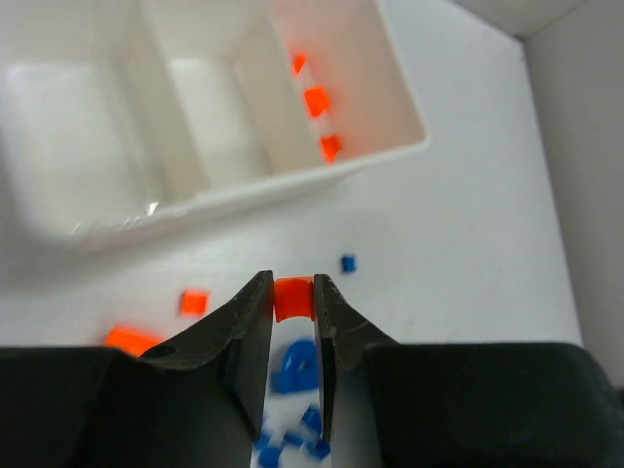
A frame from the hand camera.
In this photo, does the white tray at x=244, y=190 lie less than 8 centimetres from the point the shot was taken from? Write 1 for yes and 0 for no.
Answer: 0
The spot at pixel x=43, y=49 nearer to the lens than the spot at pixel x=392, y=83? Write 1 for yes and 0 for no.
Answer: 1
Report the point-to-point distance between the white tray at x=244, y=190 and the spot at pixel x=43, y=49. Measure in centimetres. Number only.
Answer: 16.2
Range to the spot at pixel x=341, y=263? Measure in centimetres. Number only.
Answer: 34.5
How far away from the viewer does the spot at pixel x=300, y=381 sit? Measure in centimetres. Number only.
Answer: 28.1
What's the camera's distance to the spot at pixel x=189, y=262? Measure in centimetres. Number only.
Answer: 27.3
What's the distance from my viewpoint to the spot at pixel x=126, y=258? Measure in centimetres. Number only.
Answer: 25.0
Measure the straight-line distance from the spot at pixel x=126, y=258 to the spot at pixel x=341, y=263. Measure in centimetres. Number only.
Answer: 17.7
